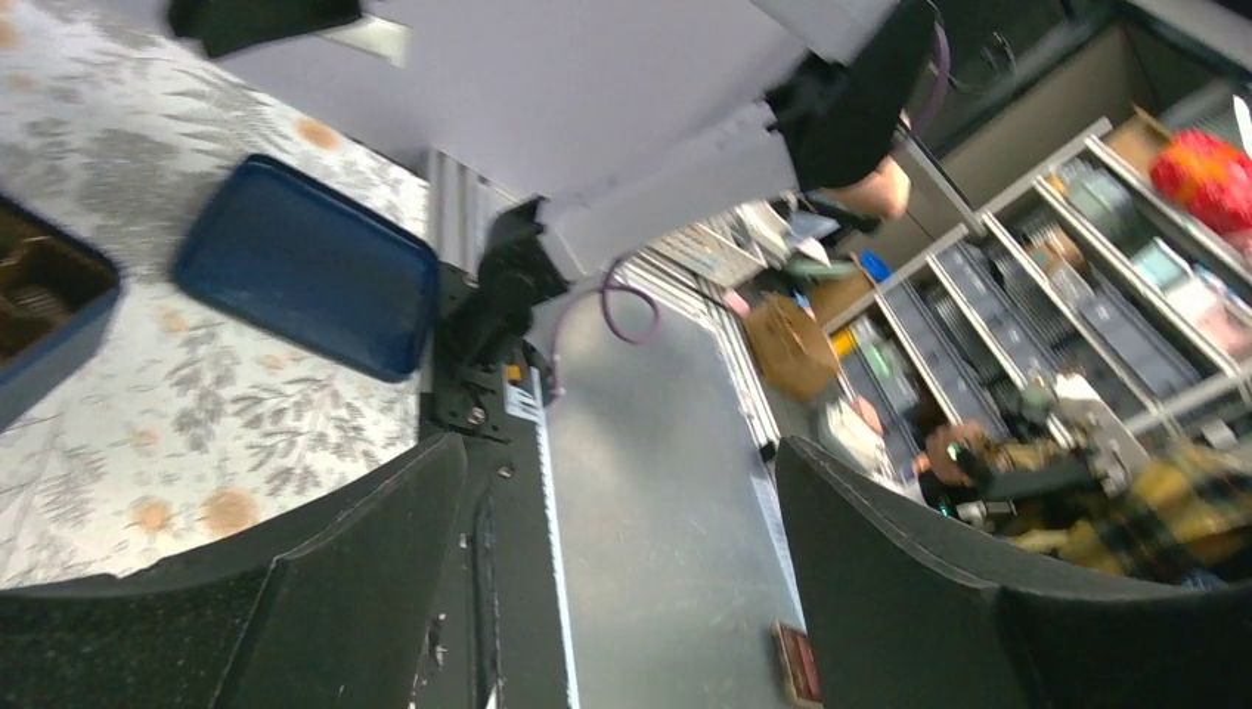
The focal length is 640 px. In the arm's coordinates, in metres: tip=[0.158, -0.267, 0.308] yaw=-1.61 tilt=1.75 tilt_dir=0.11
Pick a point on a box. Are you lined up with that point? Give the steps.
Box: at (58, 276)
Going straight down, the gripper lands: below the picture
Error right in the picture: about -0.200 m
Error up in the picture: about 0.196 m
Picture right, in the arm's axes = (cos(yaw), sin(yaw)) = (cos(-1.61), sin(-1.61)) = (-0.039, -0.999)
Picture up, in the arm's axes = (-sin(yaw), cos(yaw)) = (0.999, -0.039)
Move = error right * picture right + error up * picture up = -0.200 * (-0.039, -0.999) + 0.196 * (0.999, -0.039) = (0.204, 0.192) m
Goal = tip + move = (0.158, -0.267) + (0.204, 0.192) = (0.362, -0.075) m
Distance to move = sqrt(0.204^2 + 0.192^2) = 0.280 m
Lined up (within 0.02 m)? 0.280 >= 0.02, so no
